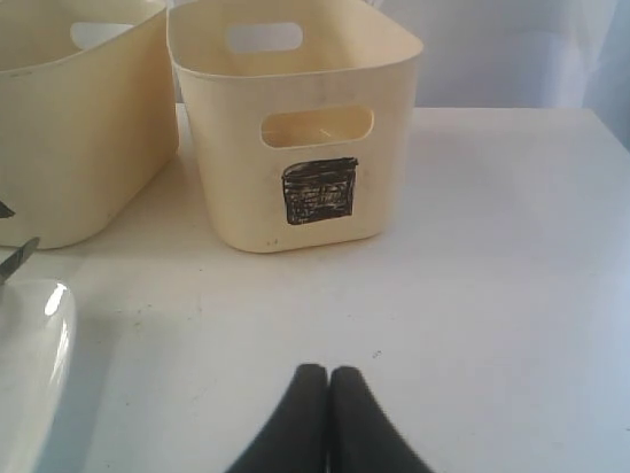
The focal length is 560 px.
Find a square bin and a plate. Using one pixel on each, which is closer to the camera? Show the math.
Square bin: at (306, 150), depth ≈ 39.7 cm
Plate: at (7, 380), depth ≈ 34.6 cm
Comparison: 34.6 < 39.7
Closer to the camera: plate
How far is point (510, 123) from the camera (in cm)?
65.7
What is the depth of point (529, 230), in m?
0.473
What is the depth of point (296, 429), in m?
0.087
